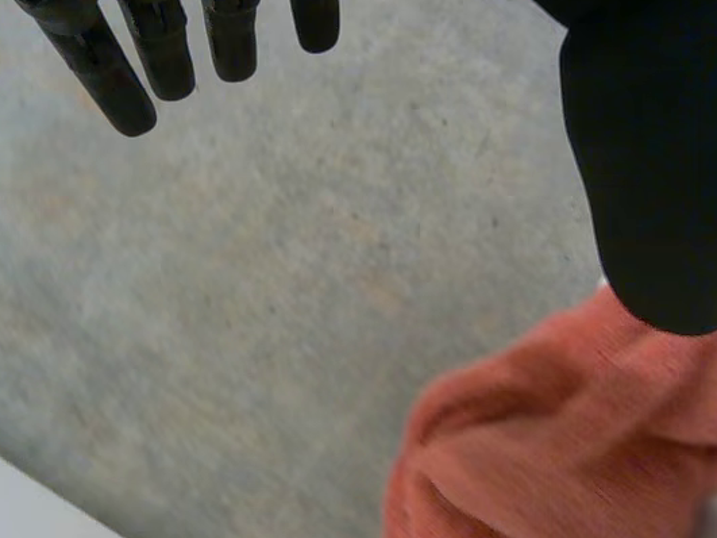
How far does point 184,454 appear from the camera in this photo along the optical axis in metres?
0.401

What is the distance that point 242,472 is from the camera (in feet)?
1.328

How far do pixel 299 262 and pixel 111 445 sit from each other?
20.1 centimetres

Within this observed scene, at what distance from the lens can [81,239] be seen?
410 millimetres

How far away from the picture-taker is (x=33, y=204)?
40.9 cm

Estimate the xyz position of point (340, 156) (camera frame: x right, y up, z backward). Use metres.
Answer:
(-0.015, 0.093, -0.438)

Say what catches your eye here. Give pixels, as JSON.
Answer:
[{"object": "orange cloth", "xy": [577, 465]}]

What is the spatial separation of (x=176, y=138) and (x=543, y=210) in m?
0.312

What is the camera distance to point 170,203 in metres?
0.420

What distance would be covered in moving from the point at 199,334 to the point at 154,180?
13.0 cm

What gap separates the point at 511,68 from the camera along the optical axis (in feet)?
1.520

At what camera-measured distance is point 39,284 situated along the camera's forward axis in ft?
1.321

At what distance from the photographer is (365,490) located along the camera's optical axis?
0.413 meters

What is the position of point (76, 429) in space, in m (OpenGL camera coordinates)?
(-0.216, -0.122, -0.394)

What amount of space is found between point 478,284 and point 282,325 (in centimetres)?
16.4
